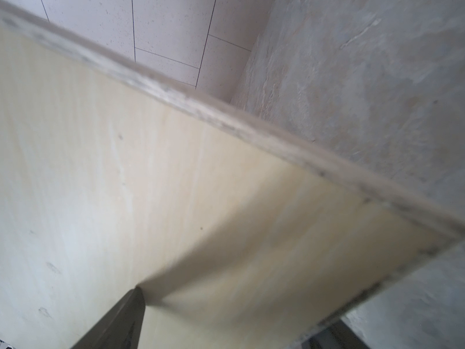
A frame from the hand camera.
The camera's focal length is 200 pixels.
(1) How far away is the board seen at (x=117, y=183) from the hand's fingertips?
Solution: 0.068 metres
